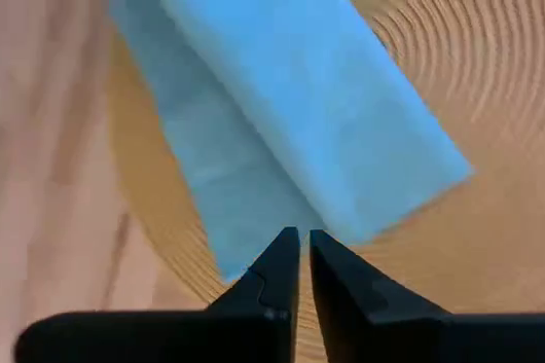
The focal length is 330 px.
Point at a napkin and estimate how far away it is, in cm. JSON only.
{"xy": [294, 113], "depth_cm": 21.1}
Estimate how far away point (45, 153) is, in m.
0.294
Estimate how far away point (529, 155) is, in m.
0.173
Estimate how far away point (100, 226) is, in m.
0.270
